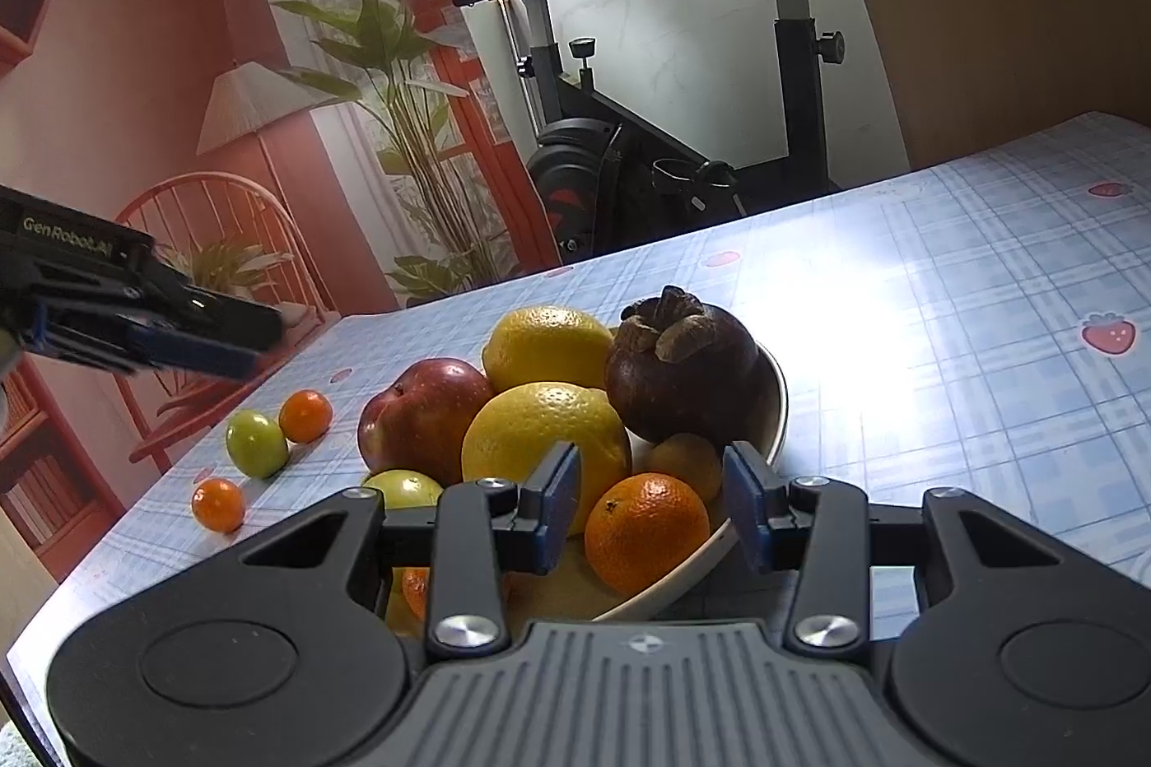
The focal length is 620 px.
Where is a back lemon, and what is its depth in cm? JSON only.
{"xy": [548, 346], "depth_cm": 26.7}
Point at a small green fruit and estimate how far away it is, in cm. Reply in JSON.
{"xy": [256, 444], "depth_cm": 34.9}
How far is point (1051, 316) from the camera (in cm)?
22.1
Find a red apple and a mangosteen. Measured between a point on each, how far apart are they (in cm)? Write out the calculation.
Red apple: pixel (425, 420), depth ≈ 23.5 cm
Mangosteen: pixel (684, 370), depth ≈ 21.1 cm
Gap across the image ≈ 10.5 cm
Depth gap = 23.5 − 21.1 = 2.4 cm
Distance = √(gap across the image² + depth gap²) = √(10.5² + 2.4²) = 10.8 cm
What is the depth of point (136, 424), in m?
0.719
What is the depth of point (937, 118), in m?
0.530
